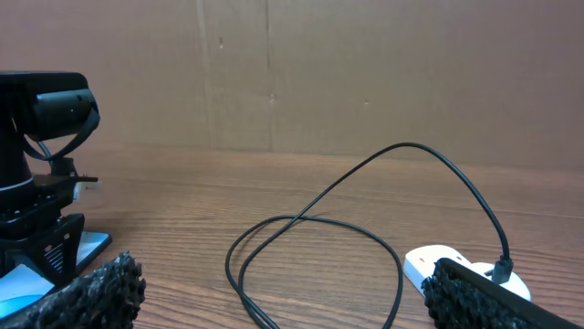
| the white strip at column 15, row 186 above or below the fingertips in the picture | above |
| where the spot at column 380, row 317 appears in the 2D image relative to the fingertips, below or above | below |
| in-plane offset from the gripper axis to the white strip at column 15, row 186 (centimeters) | 25.5 left; 6.1 down |
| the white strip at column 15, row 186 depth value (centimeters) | 27.2 |
